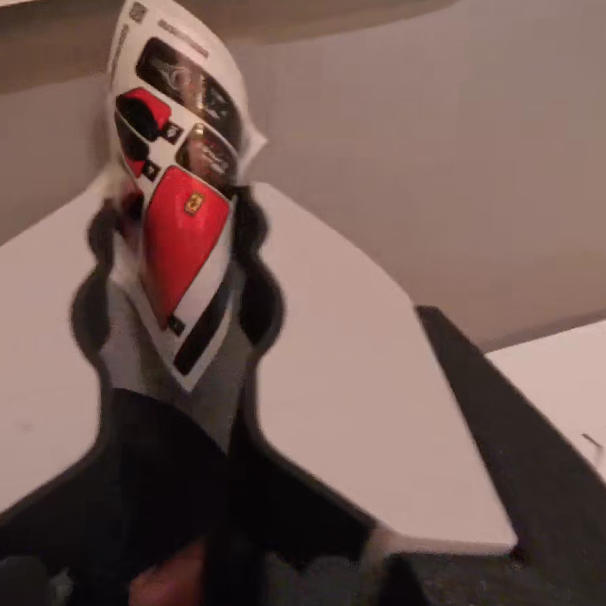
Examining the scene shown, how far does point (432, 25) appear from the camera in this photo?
0.474ft

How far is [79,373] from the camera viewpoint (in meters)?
0.079

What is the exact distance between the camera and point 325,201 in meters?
0.146

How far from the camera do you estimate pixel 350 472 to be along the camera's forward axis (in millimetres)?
74

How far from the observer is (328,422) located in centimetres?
7.9

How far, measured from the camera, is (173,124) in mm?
116

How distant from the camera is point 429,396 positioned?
8.5 centimetres
